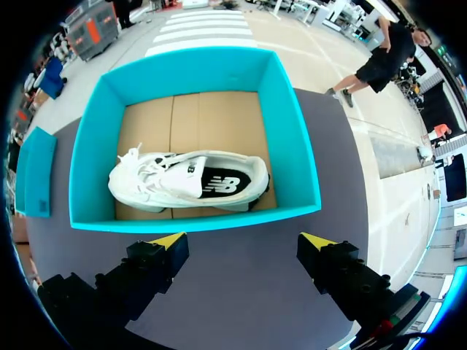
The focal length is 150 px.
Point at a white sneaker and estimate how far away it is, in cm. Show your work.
Position in the image: (186, 182)
Edges: (187, 207), (190, 152)
Span in pixels = sqrt((190 - 187)^2 + (207 - 152)^2) = 55 px
True span ≈ 7.2 cm
Depth = focal length * true span / span in pixels = 150 * 7.2 / 55 = 19.6 cm
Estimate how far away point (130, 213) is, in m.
0.251
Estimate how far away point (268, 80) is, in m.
0.269
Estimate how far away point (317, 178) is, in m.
0.182
